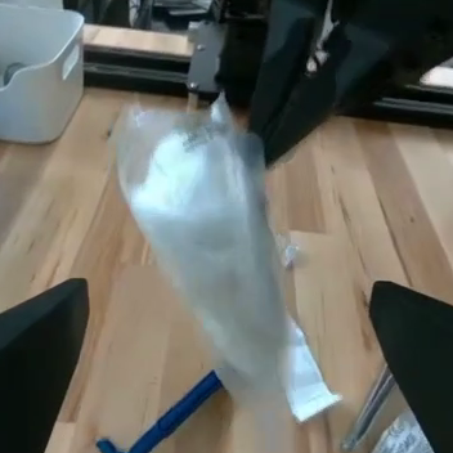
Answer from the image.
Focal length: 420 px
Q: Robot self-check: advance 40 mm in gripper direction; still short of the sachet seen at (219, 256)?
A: No
